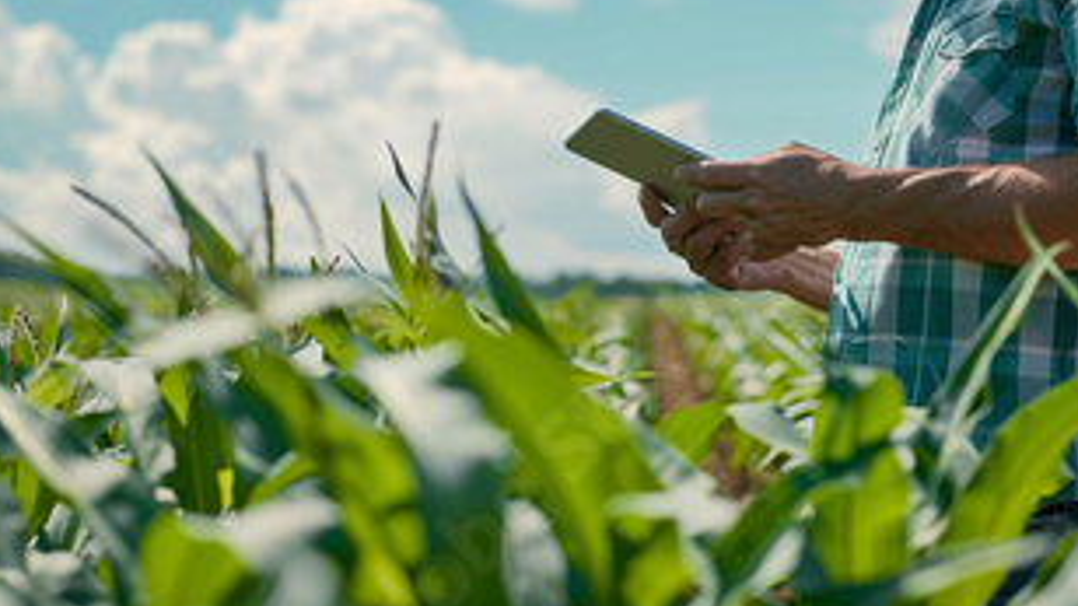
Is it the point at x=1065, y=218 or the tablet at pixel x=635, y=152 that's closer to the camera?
the point at x=1065, y=218
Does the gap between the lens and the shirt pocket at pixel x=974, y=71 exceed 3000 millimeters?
no
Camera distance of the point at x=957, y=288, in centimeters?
around 145.5 centimeters
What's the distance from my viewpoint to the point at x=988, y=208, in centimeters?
around 133.8 centimeters
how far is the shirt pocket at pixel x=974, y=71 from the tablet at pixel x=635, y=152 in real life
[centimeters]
around 29.0 centimeters
